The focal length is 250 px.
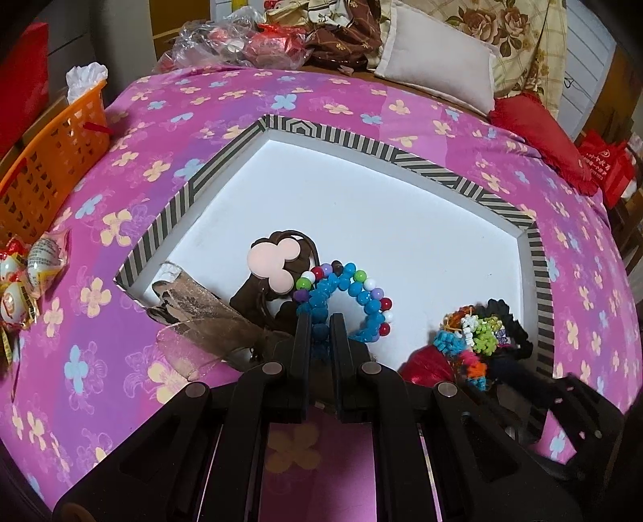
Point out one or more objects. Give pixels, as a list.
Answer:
- blue bead bracelet (342, 295)

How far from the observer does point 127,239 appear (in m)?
0.185

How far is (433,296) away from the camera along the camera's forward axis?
7.16 inches

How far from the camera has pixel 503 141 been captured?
323mm

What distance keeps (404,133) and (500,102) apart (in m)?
0.627

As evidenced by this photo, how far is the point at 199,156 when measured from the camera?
25.3 cm

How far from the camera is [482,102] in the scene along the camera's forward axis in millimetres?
522

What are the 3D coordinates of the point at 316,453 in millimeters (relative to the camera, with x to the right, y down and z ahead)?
(-1, 120, 122)

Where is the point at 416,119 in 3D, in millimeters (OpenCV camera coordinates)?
(167, -243, 344)

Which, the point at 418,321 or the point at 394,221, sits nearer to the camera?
the point at 418,321

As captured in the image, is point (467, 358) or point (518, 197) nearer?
point (467, 358)

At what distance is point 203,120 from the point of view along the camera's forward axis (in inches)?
11.82

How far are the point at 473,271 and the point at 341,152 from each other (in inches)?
7.09

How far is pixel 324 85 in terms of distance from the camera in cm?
39.5

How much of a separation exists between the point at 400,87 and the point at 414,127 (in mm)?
371

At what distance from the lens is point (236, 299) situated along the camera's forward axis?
0.144m

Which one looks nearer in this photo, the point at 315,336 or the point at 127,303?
the point at 315,336
